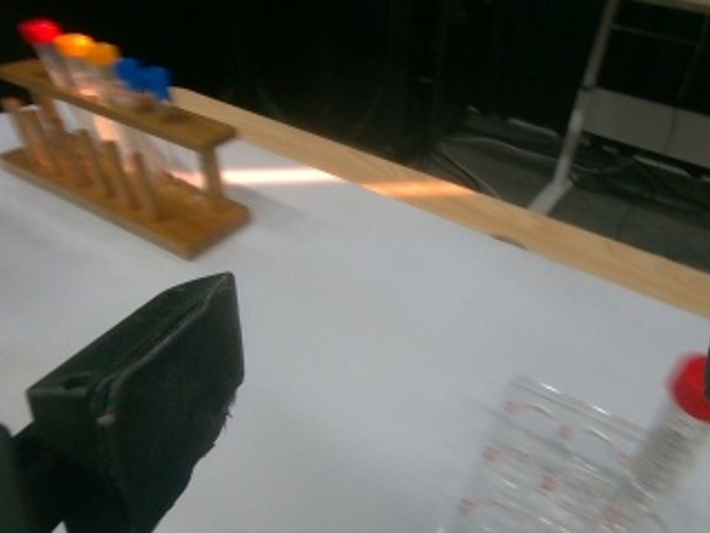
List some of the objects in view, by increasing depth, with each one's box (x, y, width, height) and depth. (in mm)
1. blue-capped test tube: [140, 67, 31, 48], 338 mm
2. orange-capped test tube: [84, 42, 38, 60], 357 mm
3. orange-capped test tube: [53, 33, 40, 62], 366 mm
4. red-capped test tube: [18, 18, 53, 69], 367 mm

